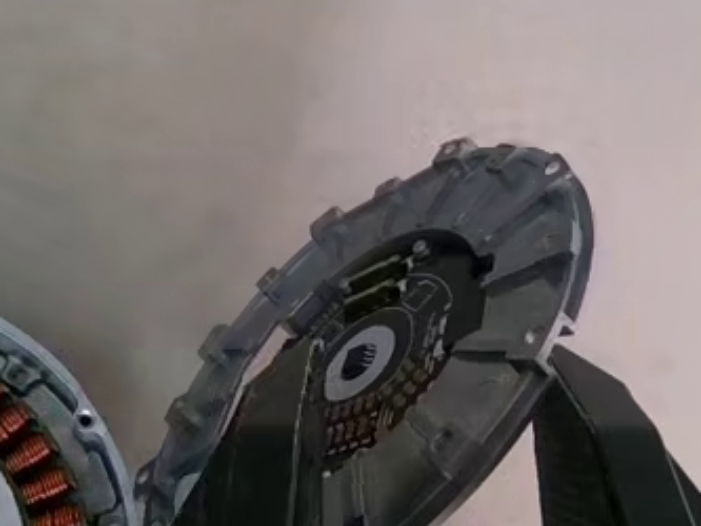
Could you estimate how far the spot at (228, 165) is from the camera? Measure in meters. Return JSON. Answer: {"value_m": 0.200}
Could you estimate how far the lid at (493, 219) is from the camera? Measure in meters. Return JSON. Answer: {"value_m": 0.110}
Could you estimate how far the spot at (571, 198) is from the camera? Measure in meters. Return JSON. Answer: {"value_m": 0.102}
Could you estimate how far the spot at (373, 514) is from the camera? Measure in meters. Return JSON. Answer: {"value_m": 0.091}
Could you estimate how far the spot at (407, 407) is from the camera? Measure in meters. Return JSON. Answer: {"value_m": 0.102}
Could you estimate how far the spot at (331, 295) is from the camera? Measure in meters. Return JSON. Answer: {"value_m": 0.126}
